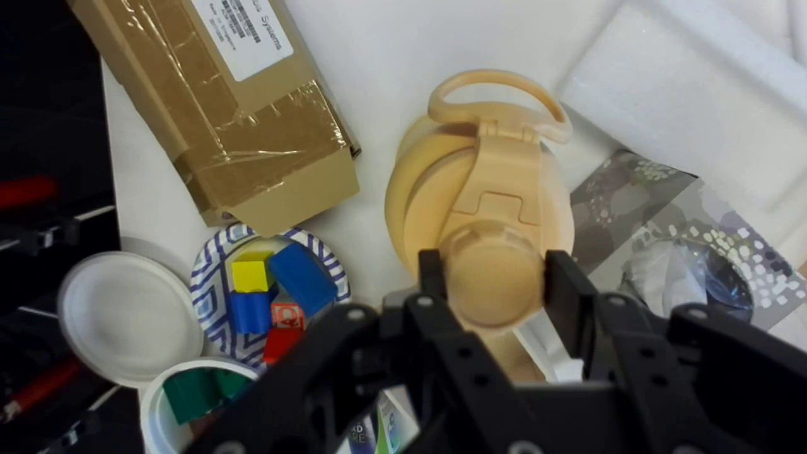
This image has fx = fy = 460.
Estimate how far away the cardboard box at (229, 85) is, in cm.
36.0
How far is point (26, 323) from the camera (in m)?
0.524
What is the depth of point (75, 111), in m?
1.057
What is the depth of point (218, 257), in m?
0.417
